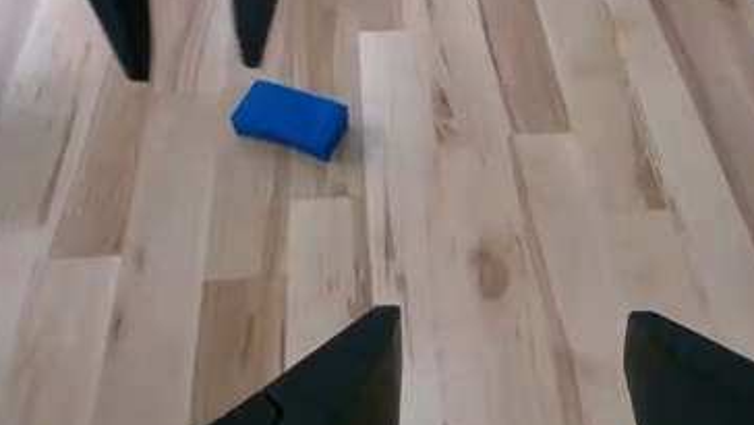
How big is the small blue block at (291, 117) along its longest side? I'd guess 65 mm.
What is the depth value of the small blue block at (291, 117)? Roughly 398 mm from the viewpoint.
